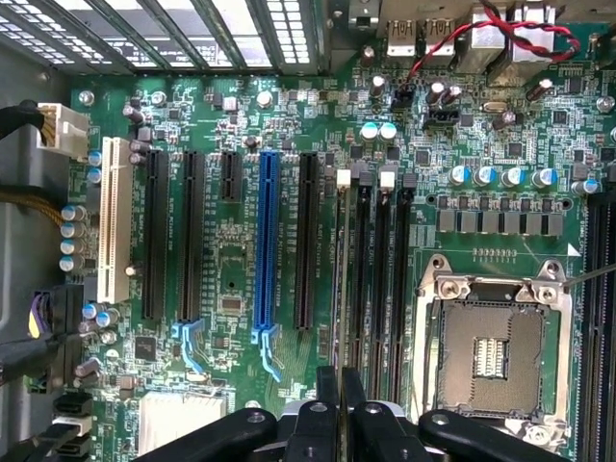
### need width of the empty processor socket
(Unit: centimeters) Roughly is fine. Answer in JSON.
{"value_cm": 5}

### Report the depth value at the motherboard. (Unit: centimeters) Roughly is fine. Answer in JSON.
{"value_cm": 20}

